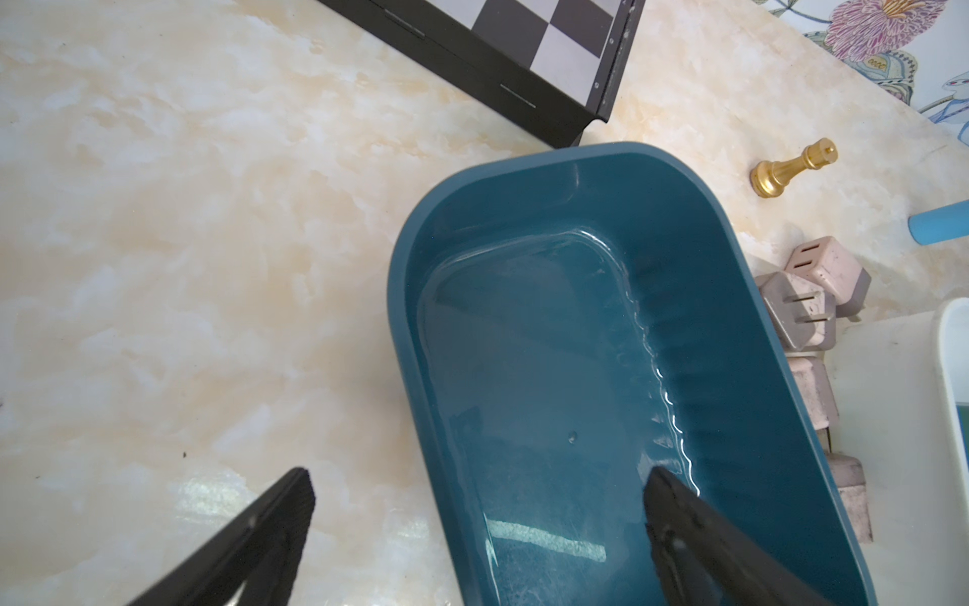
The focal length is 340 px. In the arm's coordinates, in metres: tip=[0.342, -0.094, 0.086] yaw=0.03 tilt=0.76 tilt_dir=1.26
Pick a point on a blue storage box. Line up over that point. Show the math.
Blue storage box: pixel (590, 354)
Where the gripper would land: (435, 444)
Offset right in the image ≈ 0.089 m
Offset up in the image ≈ 0.041 m
Image right, in the arm's axes = (cos(yaw), sin(yaw)) = (cos(0.03), sin(0.03)) = (1.000, 0.030)
Image up, in the arm's axes = (-sin(yaw), cos(yaw)) = (-0.030, 1.000)
Move = offset right * image right + offset up * image up = 0.089 * (1.000, 0.030) + 0.041 * (-0.030, 1.000) = (0.088, 0.044) m
Target = tip + move = (0.342, -0.094) + (0.088, 0.044) = (0.430, -0.050) m
Distance to move = sqrt(0.088^2 + 0.044^2) = 0.098 m
Lined up already (within 0.02 m)? 0.098 >= 0.02, so no
